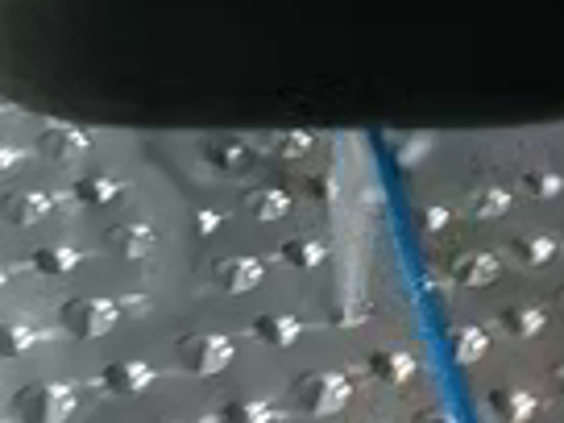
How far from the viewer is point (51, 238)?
221 mm

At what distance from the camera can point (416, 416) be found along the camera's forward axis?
8.12 inches

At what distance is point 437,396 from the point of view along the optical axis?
8.26 inches

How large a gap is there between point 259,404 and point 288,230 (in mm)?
42

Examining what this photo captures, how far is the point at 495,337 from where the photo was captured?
0.22m

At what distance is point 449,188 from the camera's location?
0.823 feet

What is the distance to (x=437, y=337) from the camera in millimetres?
215

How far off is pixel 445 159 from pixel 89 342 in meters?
0.09

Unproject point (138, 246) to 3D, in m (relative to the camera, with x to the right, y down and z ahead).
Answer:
(-0.025, 0.006, 0.223)

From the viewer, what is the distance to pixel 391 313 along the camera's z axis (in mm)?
222

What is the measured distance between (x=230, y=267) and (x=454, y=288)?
0.04 m

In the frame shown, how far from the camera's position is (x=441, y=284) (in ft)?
0.76

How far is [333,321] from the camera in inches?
8.60

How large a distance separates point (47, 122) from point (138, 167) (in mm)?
21

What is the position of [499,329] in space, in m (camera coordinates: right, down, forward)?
(0.038, 0.021, 0.224)

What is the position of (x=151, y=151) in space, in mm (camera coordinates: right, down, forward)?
(-25, -12, 243)
